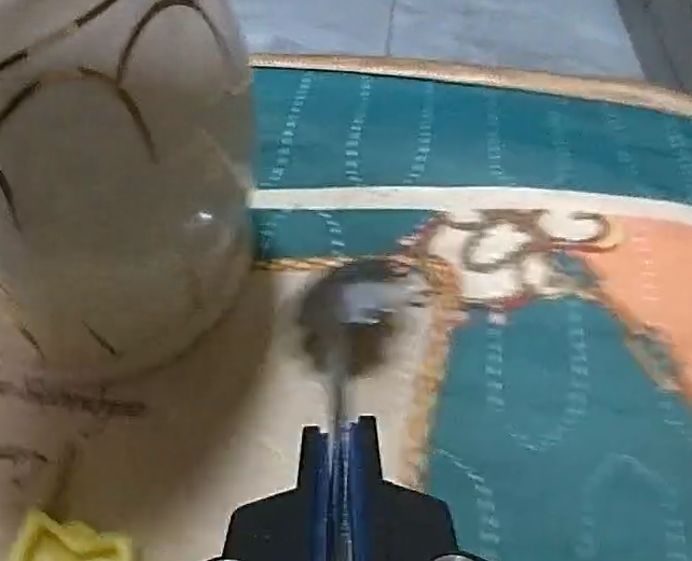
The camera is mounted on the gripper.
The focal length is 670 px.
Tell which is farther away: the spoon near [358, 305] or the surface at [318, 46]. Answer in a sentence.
For the spoon near [358, 305] versus the surface at [318, 46], the deeper object is the surface at [318, 46].
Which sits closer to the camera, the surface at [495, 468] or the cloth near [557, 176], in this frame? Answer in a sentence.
Of the surface at [495, 468] and the cloth near [557, 176], the one in front from the camera's view is the surface at [495, 468].
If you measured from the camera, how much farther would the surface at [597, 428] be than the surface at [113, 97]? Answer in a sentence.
Taking the surface at [113, 97] as the reference, the surface at [597, 428] is farther away by 3.7 cm.
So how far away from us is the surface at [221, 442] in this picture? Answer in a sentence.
The camera is separated from the surface at [221, 442] by 13.4 cm.
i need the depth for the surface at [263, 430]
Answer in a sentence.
The surface at [263, 430] appears at a camera distance of 13.5 cm.
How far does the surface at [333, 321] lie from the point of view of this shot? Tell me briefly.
The depth at the surface at [333, 321] is 15.1 cm.
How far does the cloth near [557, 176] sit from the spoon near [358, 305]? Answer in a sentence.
distance from the spoon near [358, 305] to the cloth near [557, 176] is roughly 6.5 cm
